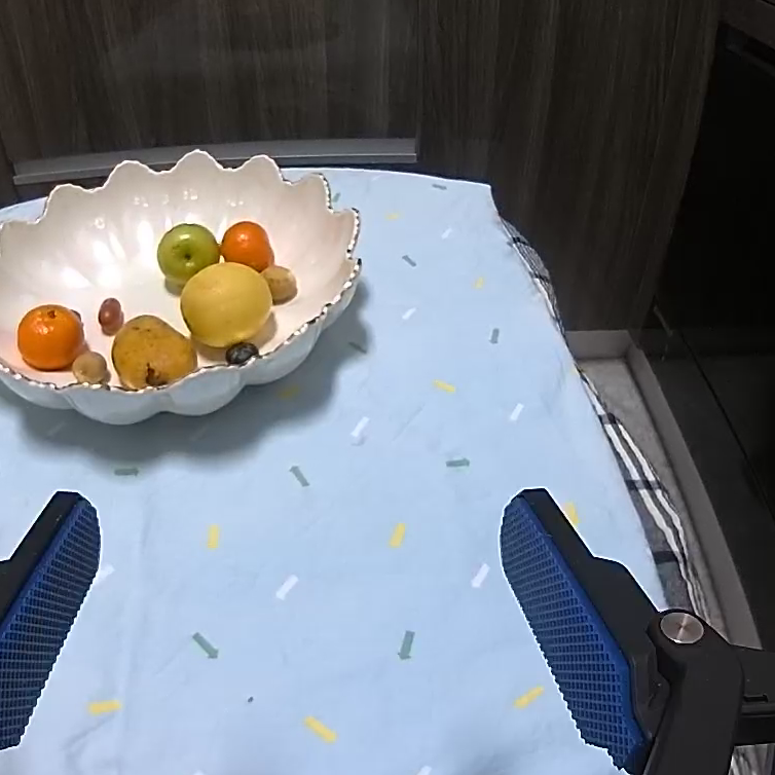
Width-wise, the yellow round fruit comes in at 5.8 centimetres.
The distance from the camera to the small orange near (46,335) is 40.1 centimetres.
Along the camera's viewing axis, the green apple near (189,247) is 46.2 centimetres out.
